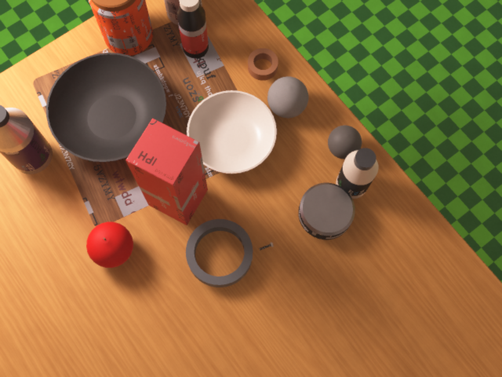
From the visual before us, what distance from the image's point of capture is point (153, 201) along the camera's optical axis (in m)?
0.937

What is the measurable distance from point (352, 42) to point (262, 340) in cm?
135.6

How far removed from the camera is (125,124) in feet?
3.353

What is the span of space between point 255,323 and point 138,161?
312mm

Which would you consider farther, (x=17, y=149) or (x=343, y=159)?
(x=343, y=159)

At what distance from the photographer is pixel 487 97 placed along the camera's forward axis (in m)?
1.983

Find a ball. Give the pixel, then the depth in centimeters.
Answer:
(343, 141), 96.6 centimeters

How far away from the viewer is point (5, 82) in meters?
1.048

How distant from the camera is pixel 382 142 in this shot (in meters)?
1.931

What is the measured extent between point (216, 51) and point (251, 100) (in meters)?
0.126

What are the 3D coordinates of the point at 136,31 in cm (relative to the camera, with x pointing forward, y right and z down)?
(100.3, -18.4, -25.4)

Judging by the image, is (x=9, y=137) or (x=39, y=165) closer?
(x=9, y=137)

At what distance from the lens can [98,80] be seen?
103.4 cm

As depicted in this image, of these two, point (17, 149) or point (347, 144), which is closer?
point (17, 149)

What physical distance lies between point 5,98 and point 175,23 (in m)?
0.313

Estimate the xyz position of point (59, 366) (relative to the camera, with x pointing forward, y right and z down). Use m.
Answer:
(0.908, -0.280, 0.260)

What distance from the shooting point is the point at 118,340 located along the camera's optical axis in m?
0.920

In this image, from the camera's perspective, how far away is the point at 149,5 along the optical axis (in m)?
1.097
